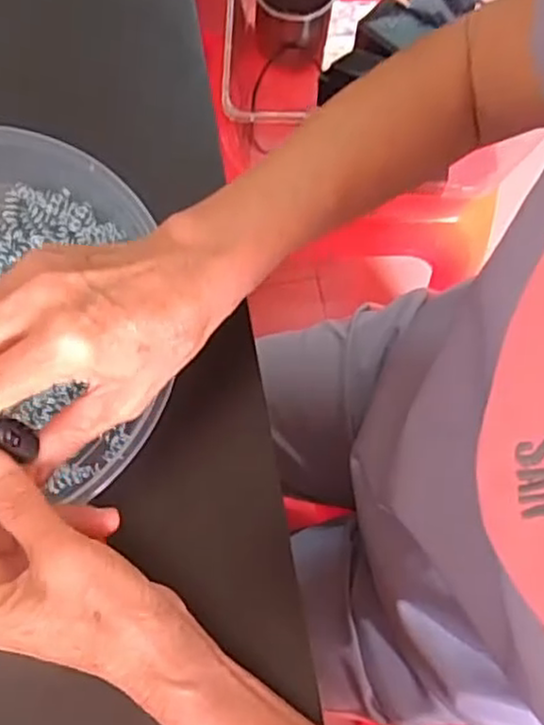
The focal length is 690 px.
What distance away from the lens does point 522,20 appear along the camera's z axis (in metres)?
0.361

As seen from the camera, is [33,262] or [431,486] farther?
[431,486]

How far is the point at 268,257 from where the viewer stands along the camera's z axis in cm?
32.2

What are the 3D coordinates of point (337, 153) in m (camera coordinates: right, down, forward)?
(0.030, -0.099, 0.354)

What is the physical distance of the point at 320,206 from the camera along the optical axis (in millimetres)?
345

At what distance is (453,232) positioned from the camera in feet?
2.551

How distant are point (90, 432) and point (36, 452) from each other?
25mm

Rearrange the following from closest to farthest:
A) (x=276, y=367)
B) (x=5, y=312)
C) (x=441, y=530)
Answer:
(x=5, y=312) → (x=441, y=530) → (x=276, y=367)

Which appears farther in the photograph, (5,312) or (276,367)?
(276,367)

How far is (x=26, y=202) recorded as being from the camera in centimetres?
40.9

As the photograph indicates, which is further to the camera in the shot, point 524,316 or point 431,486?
point 431,486

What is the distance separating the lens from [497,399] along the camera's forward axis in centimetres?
28.3

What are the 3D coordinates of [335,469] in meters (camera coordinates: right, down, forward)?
(0.050, 0.091, 0.568)

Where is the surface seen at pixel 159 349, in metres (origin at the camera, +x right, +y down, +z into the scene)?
(-0.048, -0.004, 0.289)

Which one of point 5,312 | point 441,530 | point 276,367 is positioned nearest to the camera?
point 5,312

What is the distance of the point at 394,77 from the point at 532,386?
0.622 ft

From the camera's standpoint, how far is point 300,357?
0.570 m

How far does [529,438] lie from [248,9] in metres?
0.718

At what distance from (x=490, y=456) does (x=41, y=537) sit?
0.588ft

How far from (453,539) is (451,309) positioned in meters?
0.181

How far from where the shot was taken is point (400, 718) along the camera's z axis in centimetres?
49.2

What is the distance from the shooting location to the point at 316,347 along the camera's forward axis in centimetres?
57.8

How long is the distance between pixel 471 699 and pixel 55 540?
1.023 feet
